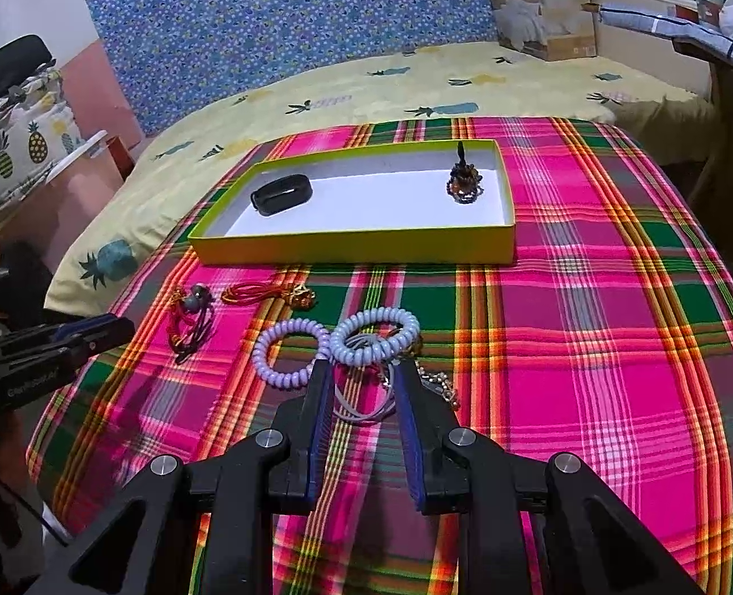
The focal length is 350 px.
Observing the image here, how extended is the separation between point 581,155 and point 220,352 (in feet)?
1.341

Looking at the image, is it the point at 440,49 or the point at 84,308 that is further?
the point at 440,49

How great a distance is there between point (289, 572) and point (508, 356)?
0.536 feet

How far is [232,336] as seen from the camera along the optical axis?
0.241 m

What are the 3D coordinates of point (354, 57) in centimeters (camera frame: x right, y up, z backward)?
(-5.0, 103.2, -124.6)

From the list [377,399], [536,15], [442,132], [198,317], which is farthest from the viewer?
[536,15]

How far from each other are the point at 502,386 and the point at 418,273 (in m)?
0.104

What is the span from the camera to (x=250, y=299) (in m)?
0.262

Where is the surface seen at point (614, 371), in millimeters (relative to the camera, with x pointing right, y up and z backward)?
(142, -44, -160)

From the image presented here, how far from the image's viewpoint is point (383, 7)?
109.4cm

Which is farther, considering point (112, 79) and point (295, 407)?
point (112, 79)

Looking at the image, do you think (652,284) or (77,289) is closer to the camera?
(652,284)

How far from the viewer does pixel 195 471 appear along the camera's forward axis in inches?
2.73

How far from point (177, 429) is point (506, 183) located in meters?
0.302

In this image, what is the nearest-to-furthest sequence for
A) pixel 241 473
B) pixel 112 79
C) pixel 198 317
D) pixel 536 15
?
pixel 241 473
pixel 198 317
pixel 536 15
pixel 112 79

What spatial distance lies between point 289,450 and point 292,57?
156.0 cm

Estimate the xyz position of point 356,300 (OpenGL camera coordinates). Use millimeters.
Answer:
(-7, -2, -242)

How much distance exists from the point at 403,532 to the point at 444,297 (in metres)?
0.147

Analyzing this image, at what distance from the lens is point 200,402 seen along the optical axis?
20.5 cm

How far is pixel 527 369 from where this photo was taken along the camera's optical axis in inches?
6.97

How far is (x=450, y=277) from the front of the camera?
238mm

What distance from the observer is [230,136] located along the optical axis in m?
0.882

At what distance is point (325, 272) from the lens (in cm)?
26.7
